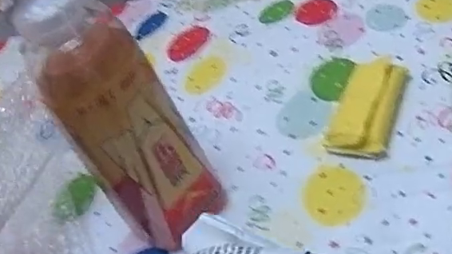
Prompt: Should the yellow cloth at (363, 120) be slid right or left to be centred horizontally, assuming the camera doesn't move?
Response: left

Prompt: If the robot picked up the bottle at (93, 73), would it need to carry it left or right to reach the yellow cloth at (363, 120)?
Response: right

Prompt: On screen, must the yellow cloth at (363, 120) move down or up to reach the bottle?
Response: up

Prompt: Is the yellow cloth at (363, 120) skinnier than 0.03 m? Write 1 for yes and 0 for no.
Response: 0

